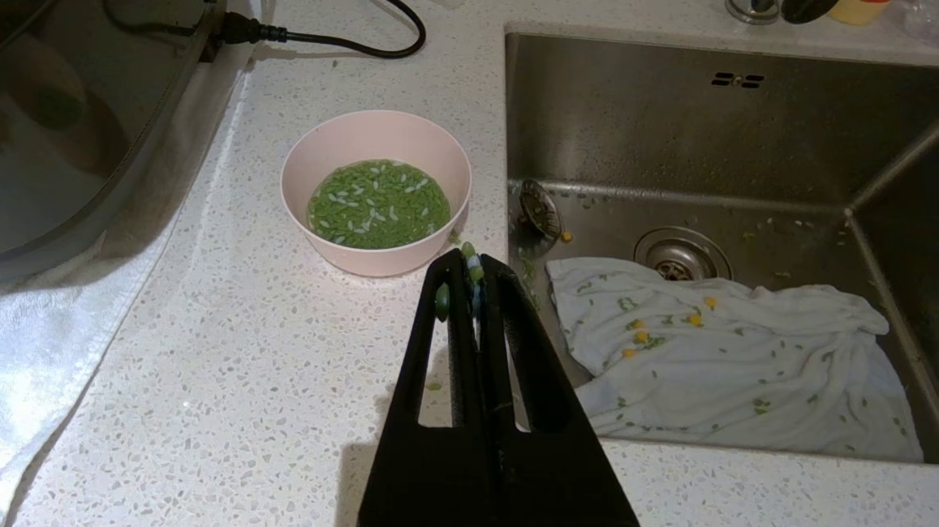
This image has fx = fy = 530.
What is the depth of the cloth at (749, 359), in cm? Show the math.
Actual span ≈ 35.9 cm
Endpoints: (566, 344), (896, 372)
Apparent span = √((896 - 566)² + (372 - 344)²) = 331 px
Depth = focal length × actual span / apparent span = 530 × 35.9 / 331 = 57.5 cm
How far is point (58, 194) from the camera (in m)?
0.26
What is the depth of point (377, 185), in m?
0.38
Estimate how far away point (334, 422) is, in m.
0.30
